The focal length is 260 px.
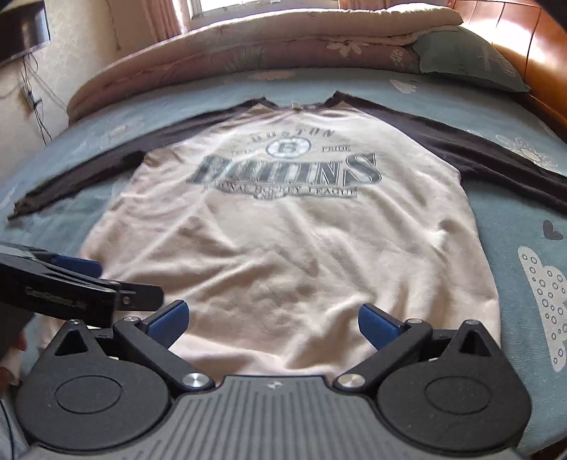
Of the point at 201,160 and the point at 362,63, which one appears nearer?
the point at 201,160

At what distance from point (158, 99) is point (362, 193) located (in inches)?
31.86

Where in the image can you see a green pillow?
(464, 57)

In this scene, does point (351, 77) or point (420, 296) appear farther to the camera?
point (351, 77)

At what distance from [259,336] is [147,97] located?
1018 mm

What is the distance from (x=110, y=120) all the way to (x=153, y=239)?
76.4cm

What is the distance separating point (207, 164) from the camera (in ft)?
1.12

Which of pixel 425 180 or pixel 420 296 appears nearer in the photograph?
pixel 420 296

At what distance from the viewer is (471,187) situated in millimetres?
240

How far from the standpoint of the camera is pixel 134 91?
0.90 m

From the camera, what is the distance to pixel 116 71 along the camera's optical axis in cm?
85.7

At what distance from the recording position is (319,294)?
0.19 m

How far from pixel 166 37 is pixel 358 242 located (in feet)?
8.83

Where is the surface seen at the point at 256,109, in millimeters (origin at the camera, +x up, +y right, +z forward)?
(251, -33, 453)

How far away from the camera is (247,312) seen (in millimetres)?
186

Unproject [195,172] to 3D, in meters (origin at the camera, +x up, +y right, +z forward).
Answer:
(0.094, -0.105, 0.334)

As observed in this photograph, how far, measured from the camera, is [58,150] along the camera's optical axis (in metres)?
0.69

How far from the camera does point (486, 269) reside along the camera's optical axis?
162 mm

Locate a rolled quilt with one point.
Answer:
(248, 53)
